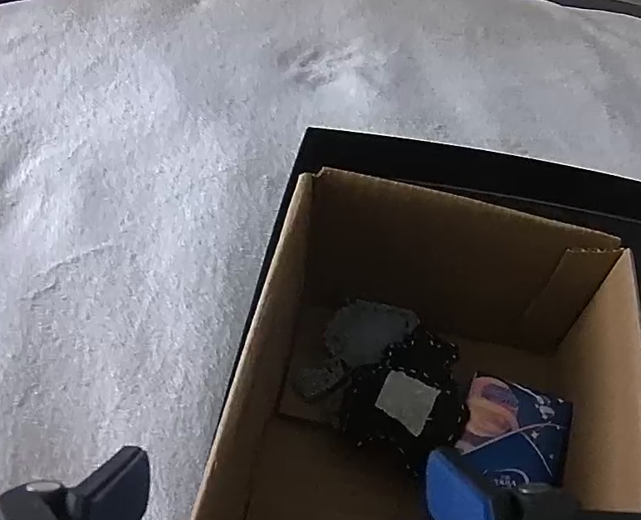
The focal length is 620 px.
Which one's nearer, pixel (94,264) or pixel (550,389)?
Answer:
Pixel (550,389) is closest.
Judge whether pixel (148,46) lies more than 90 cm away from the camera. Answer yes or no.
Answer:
no
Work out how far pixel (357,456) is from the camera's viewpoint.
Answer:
27.8 cm.
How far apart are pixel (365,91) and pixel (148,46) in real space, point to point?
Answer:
20.8 cm or so.
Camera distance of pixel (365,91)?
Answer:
Roughly 49.6 cm from the viewpoint.
